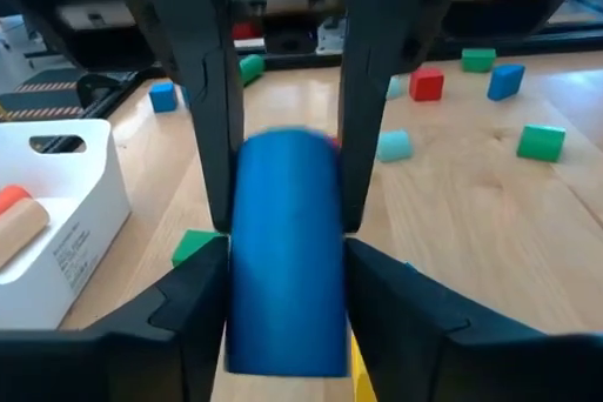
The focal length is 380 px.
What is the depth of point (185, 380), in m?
0.062
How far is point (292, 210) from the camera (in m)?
0.095
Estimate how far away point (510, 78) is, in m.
0.412
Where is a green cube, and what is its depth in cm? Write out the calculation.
Location: (542, 139)
Edge pixels: (538, 159), (543, 126)
Size in the image = sqrt((543 - 538)**2 + (159 - 126)**2) = 33 px
Actual size ~ 2.9 cm
Depth = focal length * actual size / size in the image = 380 * 2.9 / 33 = 33.4 cm
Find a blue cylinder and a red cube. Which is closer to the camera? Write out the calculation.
Blue cylinder: at (286, 319), depth ~ 8.4 cm
Red cube: at (427, 78), depth ~ 43.1 cm
Compare the depths: 8.4 < 43.1
Closer: blue cylinder
